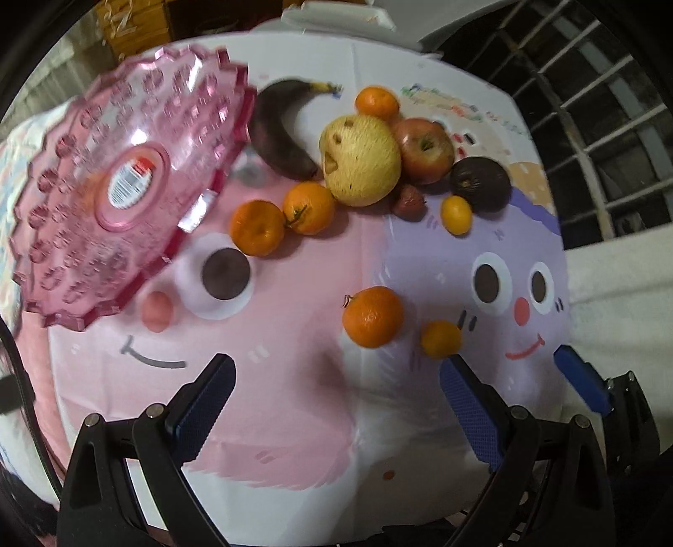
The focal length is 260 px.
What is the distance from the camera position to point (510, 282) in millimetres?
243

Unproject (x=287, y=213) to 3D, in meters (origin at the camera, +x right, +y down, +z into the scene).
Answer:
(-0.034, -0.052, 0.179)

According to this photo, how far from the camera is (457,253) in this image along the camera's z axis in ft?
0.764

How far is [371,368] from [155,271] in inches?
6.77

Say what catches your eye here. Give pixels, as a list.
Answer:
- pink bowl (117, 189)

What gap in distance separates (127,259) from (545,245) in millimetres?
465

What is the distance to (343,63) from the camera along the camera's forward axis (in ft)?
0.801

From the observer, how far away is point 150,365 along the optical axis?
0.558 ft

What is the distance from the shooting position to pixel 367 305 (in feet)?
0.570

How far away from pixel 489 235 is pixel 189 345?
31.0cm

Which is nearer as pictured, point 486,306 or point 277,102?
point 277,102

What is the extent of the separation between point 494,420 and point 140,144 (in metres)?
0.342

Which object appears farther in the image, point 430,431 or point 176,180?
point 430,431

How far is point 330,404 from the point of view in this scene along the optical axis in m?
0.194

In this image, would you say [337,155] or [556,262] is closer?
[337,155]

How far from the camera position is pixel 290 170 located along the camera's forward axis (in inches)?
7.71

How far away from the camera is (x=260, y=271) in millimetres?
198

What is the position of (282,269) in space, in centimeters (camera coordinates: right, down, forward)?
(-4.1, -1.3, 20.1)
